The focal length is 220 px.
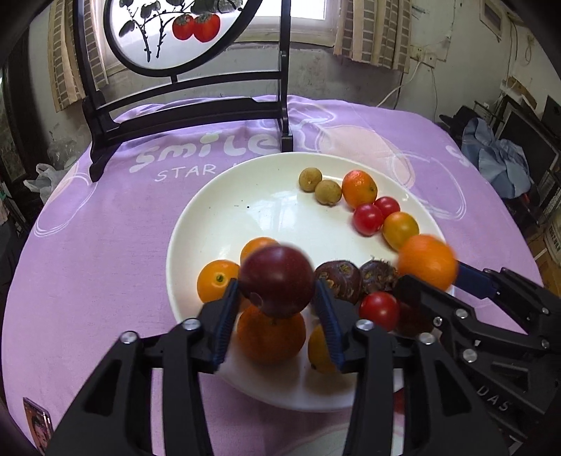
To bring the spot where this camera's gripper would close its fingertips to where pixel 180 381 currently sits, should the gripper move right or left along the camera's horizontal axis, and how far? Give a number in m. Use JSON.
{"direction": "left", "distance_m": 0.029}

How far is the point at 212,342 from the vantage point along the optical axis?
7.0 centimetres

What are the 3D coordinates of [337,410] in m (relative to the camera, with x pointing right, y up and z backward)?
(0.035, -0.105, -0.090)

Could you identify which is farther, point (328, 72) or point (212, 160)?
point (328, 72)

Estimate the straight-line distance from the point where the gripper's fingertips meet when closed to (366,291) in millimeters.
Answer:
71

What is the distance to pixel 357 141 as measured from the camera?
1.017 feet

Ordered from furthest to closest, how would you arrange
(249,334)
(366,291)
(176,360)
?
(366,291) > (249,334) > (176,360)

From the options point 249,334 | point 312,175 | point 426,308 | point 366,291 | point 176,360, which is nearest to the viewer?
point 176,360

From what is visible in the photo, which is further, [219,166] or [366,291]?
[219,166]

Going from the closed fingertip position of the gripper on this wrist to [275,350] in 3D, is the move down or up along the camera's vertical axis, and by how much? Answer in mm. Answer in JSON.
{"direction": "down", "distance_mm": 36}

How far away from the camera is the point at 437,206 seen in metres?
0.23

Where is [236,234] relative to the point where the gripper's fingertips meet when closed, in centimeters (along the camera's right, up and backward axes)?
(-3.9, 3.1, -7.3)

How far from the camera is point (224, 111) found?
304 mm

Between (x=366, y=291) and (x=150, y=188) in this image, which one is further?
(x=150, y=188)

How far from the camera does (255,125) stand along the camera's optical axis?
34.2 cm

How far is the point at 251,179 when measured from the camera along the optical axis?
232 millimetres

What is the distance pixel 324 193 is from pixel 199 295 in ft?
0.51

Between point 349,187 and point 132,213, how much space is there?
25.1cm

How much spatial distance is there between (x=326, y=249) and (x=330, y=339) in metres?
0.13

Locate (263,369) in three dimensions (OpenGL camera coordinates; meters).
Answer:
(-0.009, -0.092, -0.121)

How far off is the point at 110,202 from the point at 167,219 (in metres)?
0.11

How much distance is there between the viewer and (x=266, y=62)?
2.295 ft

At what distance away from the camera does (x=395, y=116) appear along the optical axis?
1.289 ft

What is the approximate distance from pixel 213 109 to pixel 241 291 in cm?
31.2

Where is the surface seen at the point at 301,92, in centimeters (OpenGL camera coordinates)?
(11.1, 62.5, -82.7)

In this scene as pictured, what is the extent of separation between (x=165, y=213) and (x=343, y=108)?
1.297 ft

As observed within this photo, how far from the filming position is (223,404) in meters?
0.12
